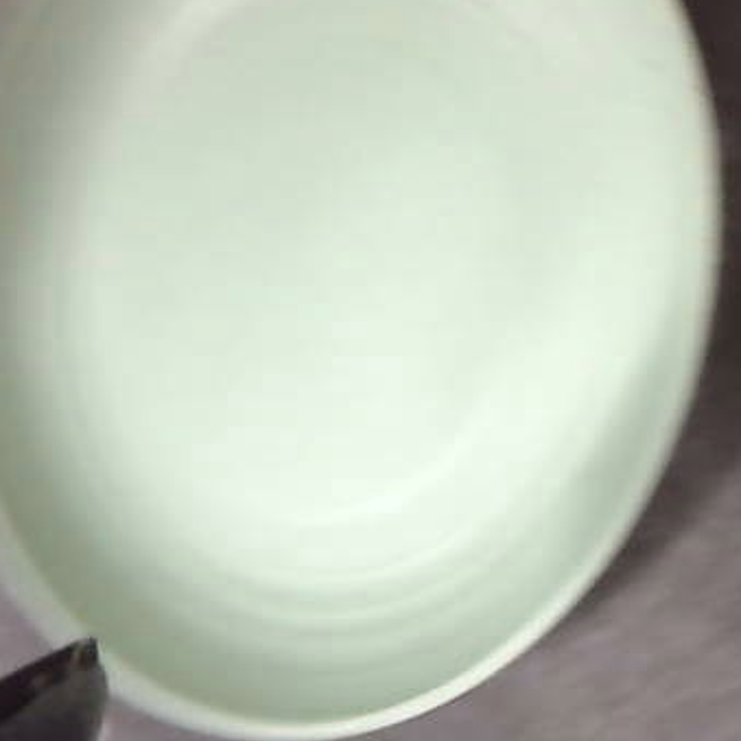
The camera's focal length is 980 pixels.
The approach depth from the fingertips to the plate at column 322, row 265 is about 110 mm.
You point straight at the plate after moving 30 mm to the left and 36 mm up.
